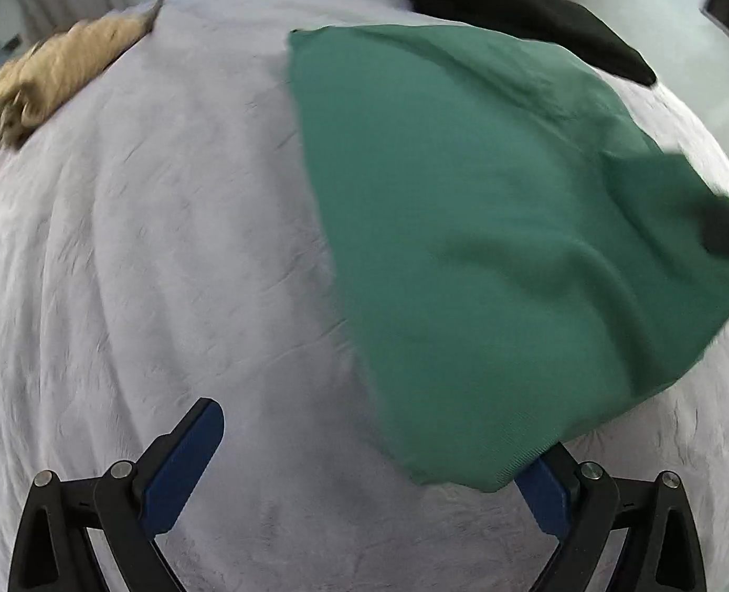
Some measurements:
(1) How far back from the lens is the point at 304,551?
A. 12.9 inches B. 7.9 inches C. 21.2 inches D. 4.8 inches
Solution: D.
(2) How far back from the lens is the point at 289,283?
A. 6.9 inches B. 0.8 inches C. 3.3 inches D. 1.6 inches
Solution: A.
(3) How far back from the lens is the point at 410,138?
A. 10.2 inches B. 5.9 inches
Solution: B.
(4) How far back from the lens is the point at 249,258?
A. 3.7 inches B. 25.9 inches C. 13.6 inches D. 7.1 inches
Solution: D.
